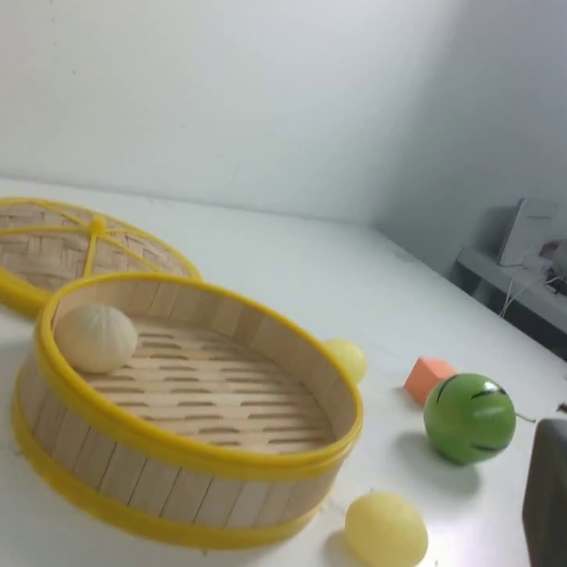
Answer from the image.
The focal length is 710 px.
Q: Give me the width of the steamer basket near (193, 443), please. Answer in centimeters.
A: about 20 cm
